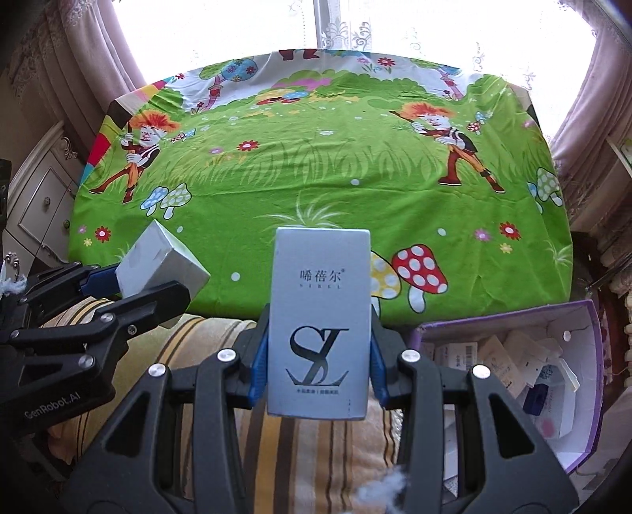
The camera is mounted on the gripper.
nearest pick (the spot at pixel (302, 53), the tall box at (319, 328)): The tall box at (319, 328).
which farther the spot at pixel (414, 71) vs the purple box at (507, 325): The spot at pixel (414, 71).
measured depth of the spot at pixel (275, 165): 323 mm.
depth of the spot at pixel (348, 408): 81 mm.
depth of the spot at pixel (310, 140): 348 mm.
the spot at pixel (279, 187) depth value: 299 mm.
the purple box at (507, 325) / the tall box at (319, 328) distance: 248 mm.
